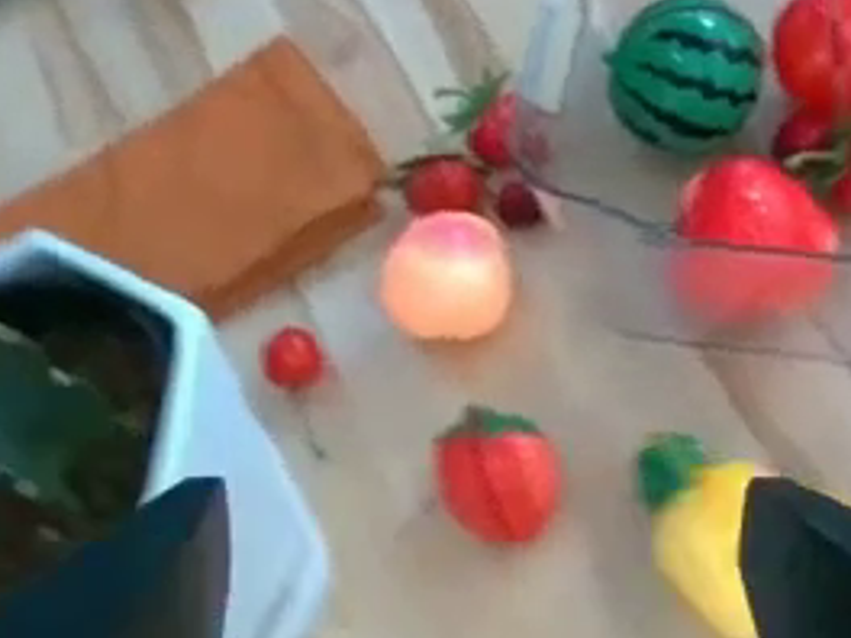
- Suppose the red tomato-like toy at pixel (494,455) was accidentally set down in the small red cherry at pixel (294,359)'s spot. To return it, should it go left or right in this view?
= right
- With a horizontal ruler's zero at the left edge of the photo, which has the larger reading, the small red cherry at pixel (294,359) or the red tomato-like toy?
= the red tomato-like toy
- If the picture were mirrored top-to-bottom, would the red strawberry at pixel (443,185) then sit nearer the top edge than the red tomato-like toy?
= no
